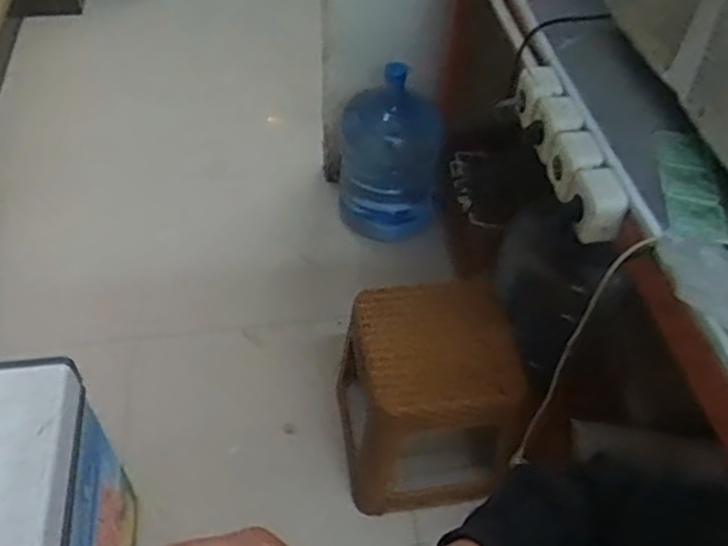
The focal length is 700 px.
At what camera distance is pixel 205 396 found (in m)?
1.617

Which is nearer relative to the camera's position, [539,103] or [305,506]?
[539,103]

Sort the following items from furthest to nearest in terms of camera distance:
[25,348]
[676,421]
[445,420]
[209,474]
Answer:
[25,348]
[209,474]
[676,421]
[445,420]

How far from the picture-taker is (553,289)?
1.335m

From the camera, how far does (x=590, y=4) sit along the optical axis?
4.121 ft

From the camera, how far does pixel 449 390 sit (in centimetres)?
122.8

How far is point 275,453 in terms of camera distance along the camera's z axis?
1.642m

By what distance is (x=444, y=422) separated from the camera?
4.074 ft

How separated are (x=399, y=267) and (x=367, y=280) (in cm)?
9.9

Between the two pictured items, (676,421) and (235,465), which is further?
(235,465)

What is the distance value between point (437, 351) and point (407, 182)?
0.672 metres

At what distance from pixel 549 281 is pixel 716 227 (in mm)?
515

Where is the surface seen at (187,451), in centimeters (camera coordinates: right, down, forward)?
(-41.0, 41.4, 161.7)

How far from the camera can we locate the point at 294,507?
1659 mm

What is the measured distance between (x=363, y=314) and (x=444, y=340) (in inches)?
6.31

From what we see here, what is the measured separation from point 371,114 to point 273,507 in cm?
100.3

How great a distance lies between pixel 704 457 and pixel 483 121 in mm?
808

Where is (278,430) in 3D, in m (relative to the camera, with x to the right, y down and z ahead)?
(-0.202, 0.371, 1.640)

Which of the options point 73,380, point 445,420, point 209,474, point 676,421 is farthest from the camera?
point 209,474

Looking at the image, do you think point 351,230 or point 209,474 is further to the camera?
point 351,230

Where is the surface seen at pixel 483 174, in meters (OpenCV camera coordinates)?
(0.276, -0.229, 1.619)

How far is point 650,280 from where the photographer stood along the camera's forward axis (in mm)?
786

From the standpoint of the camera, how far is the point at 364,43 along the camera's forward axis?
2.083 m
